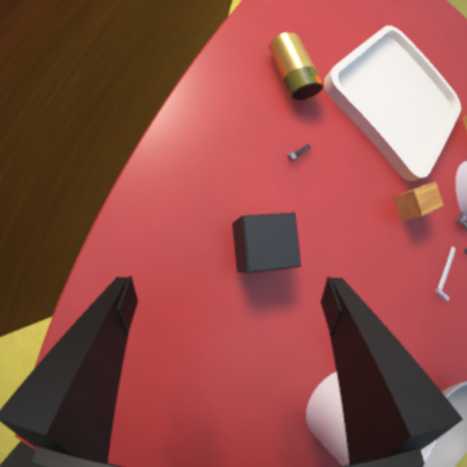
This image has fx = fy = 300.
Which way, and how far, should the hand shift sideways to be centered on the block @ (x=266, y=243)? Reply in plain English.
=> The lateral move that lines the hand up with the block @ (x=266, y=243) is 25mm right.
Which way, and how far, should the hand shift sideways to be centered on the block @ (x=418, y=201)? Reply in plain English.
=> The lateral move that lines the hand up with the block @ (x=418, y=201) is 175mm right.
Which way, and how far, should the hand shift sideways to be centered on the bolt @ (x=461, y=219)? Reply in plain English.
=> The lateral move that lines the hand up with the bolt @ (x=461, y=219) is 269mm right.
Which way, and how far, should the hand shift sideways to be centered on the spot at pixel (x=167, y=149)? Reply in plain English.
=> The lateral move that lines the hand up with the spot at pixel (x=167, y=149) is 51mm left.
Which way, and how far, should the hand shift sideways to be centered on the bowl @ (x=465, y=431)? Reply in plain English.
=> The lateral move that lines the hand up with the bowl @ (x=465, y=431) is 301mm right.
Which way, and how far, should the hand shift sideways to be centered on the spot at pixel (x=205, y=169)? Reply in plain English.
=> The lateral move that lines the hand up with the spot at pixel (x=205, y=169) is 20mm left.
